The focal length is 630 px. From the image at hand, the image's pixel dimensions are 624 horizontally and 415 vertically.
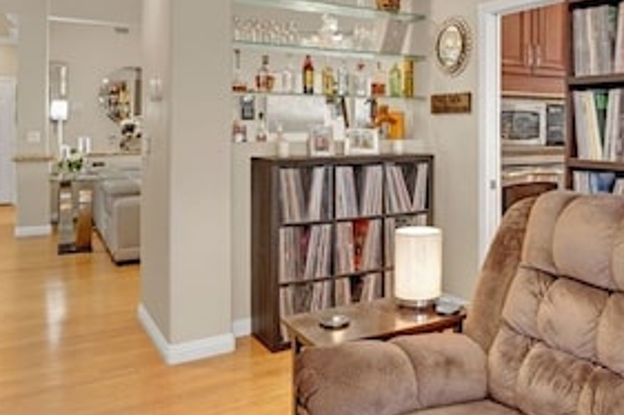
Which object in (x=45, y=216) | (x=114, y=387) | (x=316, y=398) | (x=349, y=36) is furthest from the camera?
(x=45, y=216)

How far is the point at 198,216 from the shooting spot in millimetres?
3761

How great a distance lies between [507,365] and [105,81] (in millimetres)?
8377

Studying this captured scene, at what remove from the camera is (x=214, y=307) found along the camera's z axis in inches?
152

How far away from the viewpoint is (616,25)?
2.31 meters

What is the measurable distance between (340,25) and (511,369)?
120 inches

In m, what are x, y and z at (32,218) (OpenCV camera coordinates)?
(-3.10, 0.06, 8.43)

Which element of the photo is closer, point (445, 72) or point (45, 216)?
point (445, 72)

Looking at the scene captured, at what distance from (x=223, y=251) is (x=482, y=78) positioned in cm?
183

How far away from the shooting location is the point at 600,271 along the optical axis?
168cm

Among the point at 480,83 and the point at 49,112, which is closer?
the point at 480,83

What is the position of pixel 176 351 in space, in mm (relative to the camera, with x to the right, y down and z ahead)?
(-668, 749, 3793)

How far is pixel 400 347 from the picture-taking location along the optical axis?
1.97 meters

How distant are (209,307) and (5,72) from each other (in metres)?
8.68

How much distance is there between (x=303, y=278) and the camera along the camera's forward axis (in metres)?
3.98

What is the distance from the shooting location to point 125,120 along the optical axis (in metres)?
9.33

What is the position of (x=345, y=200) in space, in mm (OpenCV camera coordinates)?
(234, -51, 4052)

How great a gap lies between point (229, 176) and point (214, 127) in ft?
1.00

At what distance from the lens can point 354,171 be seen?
4.08 m

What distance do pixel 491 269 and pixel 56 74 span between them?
27.0 ft

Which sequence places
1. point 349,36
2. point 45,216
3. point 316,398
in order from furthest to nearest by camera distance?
1. point 45,216
2. point 349,36
3. point 316,398

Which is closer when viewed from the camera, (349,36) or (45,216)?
(349,36)

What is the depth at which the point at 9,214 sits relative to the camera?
400 inches
